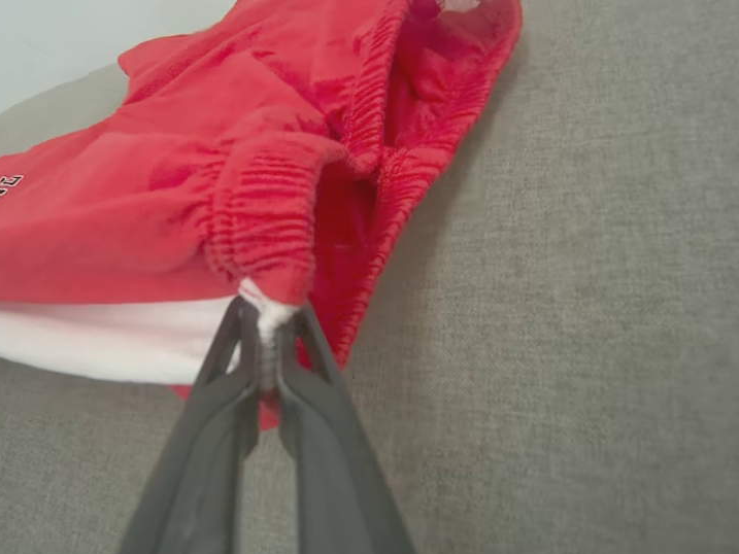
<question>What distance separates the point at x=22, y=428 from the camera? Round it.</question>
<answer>Its depth is about 0.19 m.</answer>
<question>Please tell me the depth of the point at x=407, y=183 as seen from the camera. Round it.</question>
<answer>It's roughly 0.17 m from the lens.</answer>
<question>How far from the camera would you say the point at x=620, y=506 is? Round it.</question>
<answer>The depth is 0.12 m.</answer>
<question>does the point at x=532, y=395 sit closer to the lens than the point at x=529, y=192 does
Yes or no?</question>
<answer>yes</answer>
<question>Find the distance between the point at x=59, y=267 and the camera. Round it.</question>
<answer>The depth is 0.13 m.</answer>
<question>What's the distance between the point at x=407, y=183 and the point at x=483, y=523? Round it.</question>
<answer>I get 0.10 m.</answer>
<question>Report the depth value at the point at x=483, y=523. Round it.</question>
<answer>It's roughly 0.12 m from the lens.</answer>
